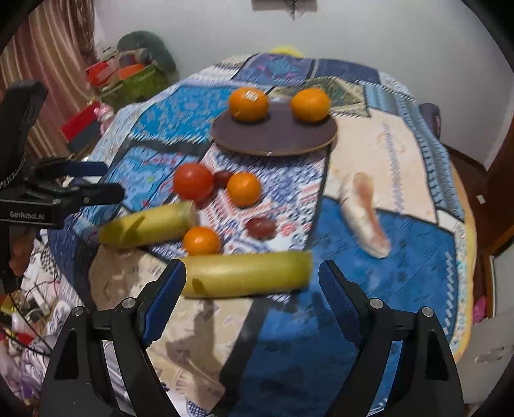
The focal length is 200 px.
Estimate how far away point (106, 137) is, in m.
0.355
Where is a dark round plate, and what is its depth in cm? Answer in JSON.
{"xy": [279, 135], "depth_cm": 27.7}
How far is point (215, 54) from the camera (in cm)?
110.5
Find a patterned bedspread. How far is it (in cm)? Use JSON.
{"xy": [273, 355], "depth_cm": 12.0}
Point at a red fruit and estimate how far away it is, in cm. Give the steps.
Pixel: (193, 181)
Edges: (173, 181), (214, 181)
Span in the image = 214 - 173 = 41 px
Actual span: about 4.5 cm
Distance from the camera = focal length * actual span / span in the image = 200 * 4.5 / 41 = 22.0 cm
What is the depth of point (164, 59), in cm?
109.8
